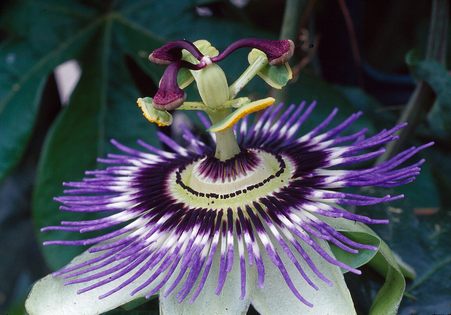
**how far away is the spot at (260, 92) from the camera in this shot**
165 mm

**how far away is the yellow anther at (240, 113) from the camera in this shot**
105 mm

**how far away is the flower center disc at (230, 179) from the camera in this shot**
118 mm

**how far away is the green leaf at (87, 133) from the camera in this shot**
167 mm

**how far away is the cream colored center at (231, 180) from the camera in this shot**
118 mm

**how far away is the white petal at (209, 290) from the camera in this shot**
104 mm

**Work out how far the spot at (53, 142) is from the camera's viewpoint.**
163 mm

